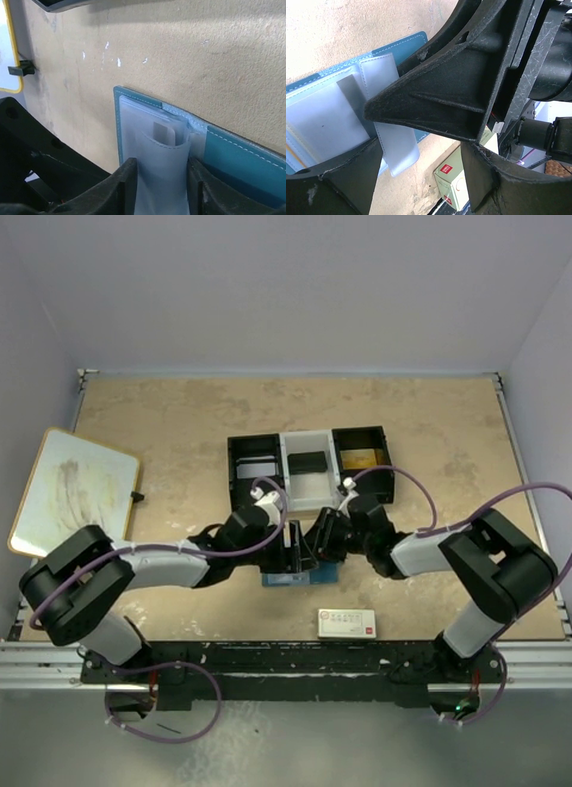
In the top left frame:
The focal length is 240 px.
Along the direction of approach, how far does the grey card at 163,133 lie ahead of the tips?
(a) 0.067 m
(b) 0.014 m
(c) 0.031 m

b

